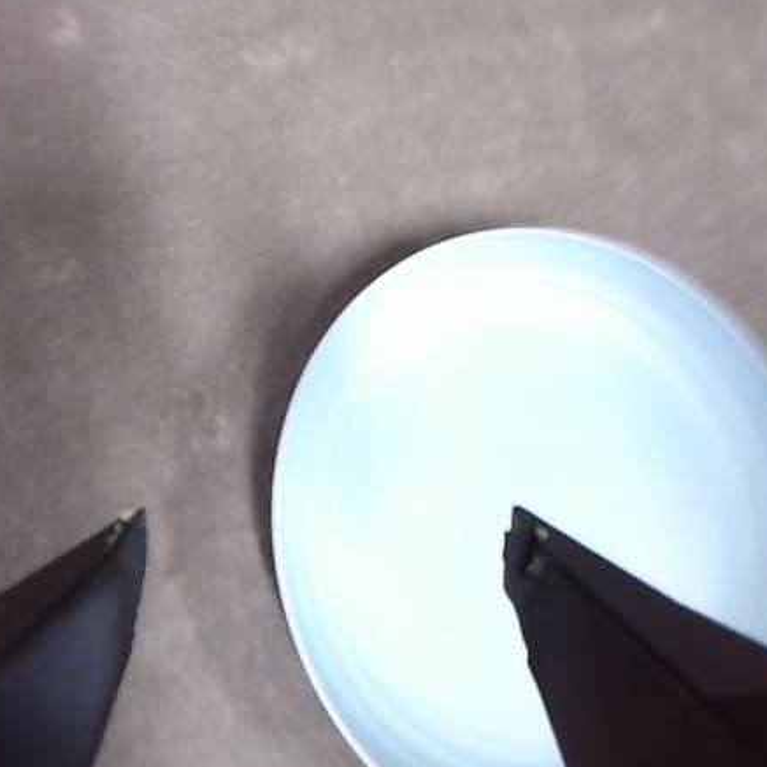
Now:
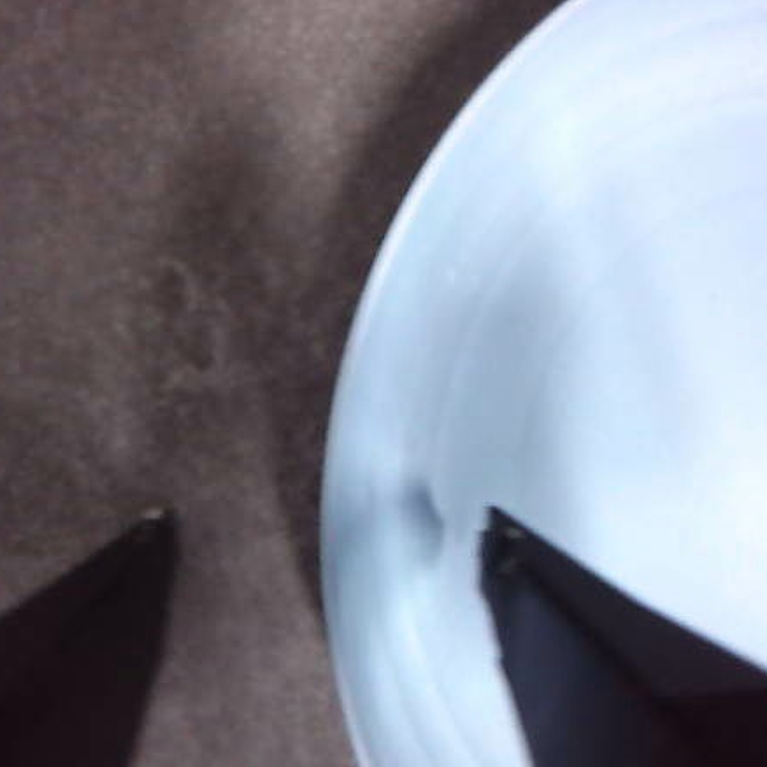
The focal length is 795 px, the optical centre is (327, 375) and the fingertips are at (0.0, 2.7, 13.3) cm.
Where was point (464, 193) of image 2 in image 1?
[342, 353]
